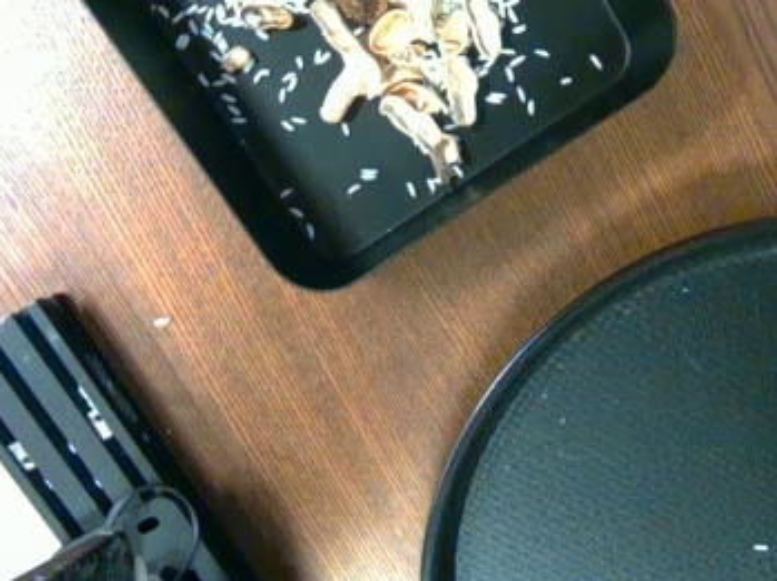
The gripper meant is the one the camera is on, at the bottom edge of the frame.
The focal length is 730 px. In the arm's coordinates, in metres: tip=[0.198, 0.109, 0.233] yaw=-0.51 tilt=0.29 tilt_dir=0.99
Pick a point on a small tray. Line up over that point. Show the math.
Small tray: at (332, 221)
Spot straight below the gripper: (482, 296)
Offset right in the picture ≈ -0.068 m
Offset up in the picture ≈ 0.034 m
Picture right, in the arm's axes = (cos(yaw), sin(yaw)) = (cos(-0.51), sin(-0.51)) = (0.873, -0.488)
Picture up, in the arm's axes = (-sin(yaw), cos(yaw)) = (0.488, 0.873)
Move = offset right × picture right + offset up × picture up = -0.068 × (0.873, -0.488) + 0.034 × (0.488, 0.873) = (-0.043, 0.063) m
New position = tip + move = (0.198, 0.109) + (-0.043, 0.063) = (0.155, 0.172) m
Length of the move = √((-0.043)² + 0.063²) = 0.076 m
Already lined up (within 0.02 m)? 0.076 ≥ 0.02, so no
